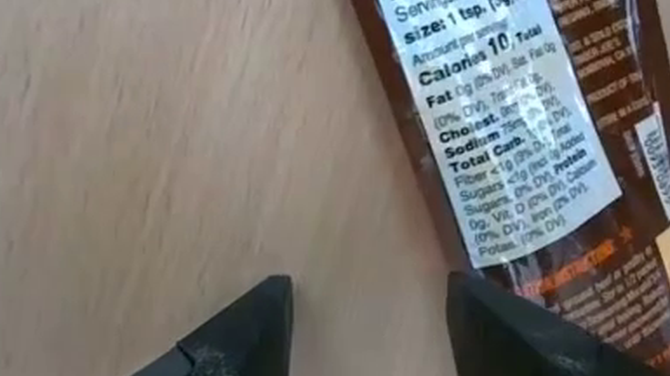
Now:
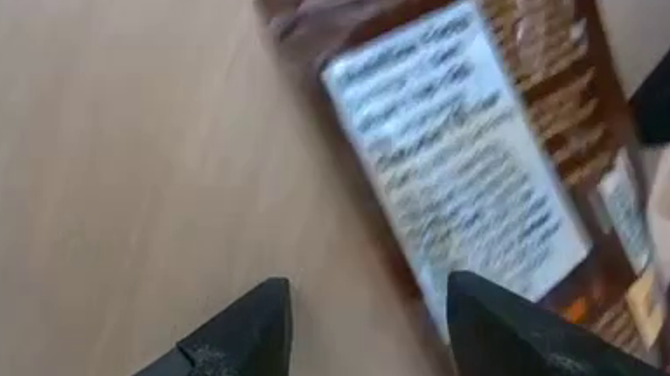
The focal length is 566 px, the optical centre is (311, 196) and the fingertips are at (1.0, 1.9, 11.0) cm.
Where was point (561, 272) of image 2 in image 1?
[596, 207]
